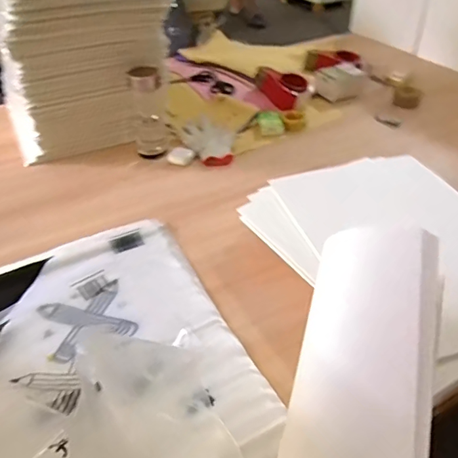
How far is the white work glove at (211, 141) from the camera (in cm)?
110.9
